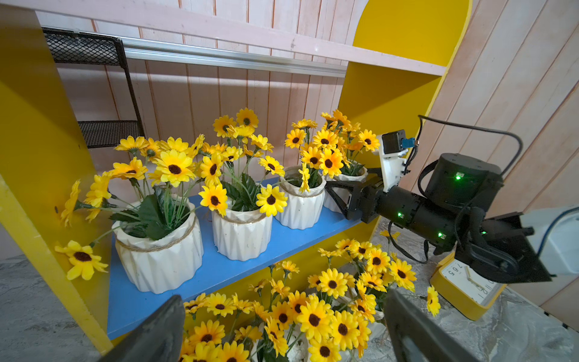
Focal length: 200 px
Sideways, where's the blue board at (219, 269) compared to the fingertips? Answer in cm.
It's 9.0 cm to the left.
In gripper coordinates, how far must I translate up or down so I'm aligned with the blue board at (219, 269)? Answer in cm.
It's 13.8 cm down.
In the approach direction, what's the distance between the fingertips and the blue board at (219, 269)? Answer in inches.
5.5 in.
